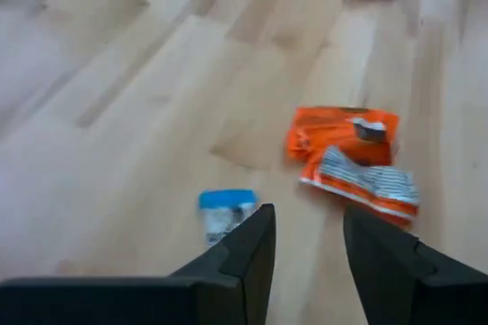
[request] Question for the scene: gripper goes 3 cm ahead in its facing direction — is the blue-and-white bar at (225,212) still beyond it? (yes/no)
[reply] Yes.
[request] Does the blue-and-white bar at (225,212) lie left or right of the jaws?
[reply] left
